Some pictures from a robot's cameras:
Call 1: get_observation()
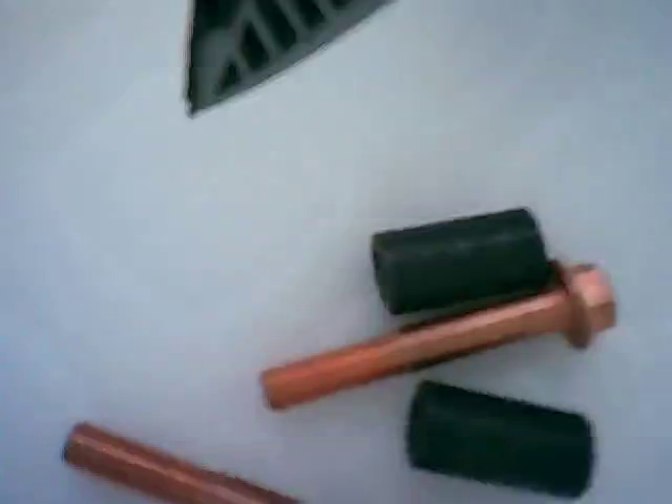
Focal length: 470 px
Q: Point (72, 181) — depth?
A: Around 22.1 cm.
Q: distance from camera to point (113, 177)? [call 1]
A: Around 22.2 cm.
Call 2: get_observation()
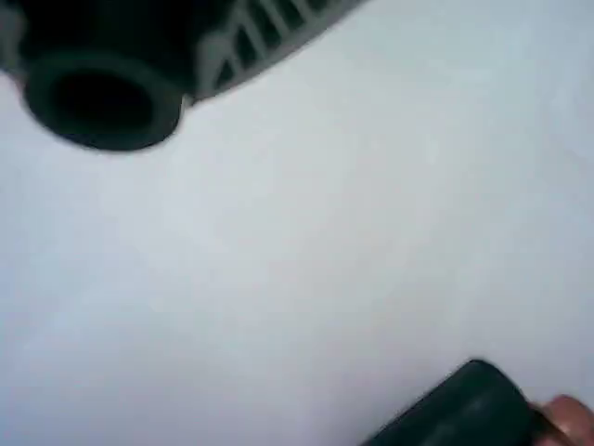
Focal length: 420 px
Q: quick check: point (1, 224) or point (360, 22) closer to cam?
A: Point (360, 22).
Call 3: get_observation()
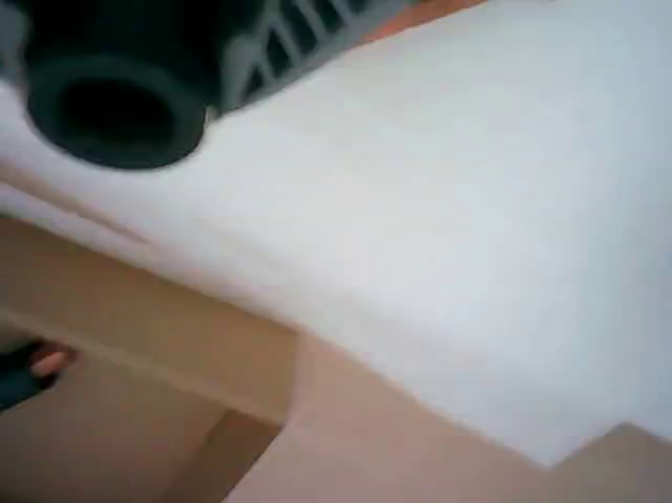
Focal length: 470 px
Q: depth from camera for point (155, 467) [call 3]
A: Around 23.6 cm.
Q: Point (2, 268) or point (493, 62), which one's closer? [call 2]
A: Point (493, 62).
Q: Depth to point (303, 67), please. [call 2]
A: Around 18.2 cm.
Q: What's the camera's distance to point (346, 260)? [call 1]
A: Around 23.9 cm.
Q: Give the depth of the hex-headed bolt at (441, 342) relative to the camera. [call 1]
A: Around 22.5 cm.
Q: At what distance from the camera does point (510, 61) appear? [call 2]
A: Around 18.1 cm.
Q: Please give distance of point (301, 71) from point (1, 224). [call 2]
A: Around 16.2 cm.
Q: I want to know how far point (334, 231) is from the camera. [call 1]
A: Around 23.7 cm.
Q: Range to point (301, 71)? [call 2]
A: Around 18.3 cm.
